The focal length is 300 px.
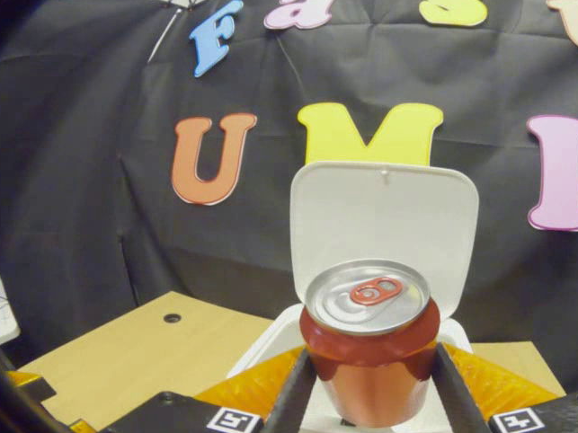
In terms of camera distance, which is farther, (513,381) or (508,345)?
(508,345)

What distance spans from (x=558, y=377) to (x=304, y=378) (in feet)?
2.91

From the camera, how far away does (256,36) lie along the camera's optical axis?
0.74m

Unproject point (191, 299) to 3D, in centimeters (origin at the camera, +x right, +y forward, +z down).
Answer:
(-35.2, 91.9, 31.0)

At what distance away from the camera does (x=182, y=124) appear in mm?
870

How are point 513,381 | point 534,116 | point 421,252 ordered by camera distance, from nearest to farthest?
1. point 513,381
2. point 421,252
3. point 534,116

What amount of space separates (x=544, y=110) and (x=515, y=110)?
0.07m

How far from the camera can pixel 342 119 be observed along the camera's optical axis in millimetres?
633

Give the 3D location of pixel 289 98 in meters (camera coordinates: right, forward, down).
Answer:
(-0.019, 0.697, -0.345)

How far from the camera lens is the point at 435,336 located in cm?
9.7

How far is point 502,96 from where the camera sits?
460 millimetres

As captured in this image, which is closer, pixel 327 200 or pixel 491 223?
pixel 327 200

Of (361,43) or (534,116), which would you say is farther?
(361,43)

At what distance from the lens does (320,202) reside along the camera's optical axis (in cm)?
29.0

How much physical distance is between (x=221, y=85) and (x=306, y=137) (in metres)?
0.38

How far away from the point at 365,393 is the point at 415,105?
634mm

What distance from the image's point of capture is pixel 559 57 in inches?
13.88

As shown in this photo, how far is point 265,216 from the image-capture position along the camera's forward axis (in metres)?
0.75

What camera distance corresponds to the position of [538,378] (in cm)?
35.3

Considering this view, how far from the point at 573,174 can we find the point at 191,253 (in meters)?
1.05

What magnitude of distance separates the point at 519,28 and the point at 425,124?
0.44m

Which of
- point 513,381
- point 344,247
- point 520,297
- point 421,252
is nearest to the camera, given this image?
point 513,381

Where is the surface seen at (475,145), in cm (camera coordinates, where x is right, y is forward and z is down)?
(38.7, 50.2, -18.1)
